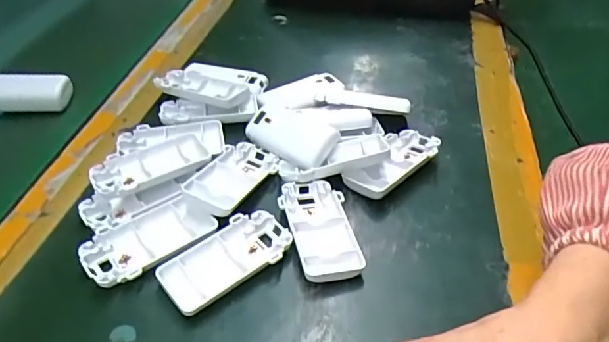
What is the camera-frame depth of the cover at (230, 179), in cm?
41.5
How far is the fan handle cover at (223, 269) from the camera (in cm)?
35.7
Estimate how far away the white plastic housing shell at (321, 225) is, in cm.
38.1
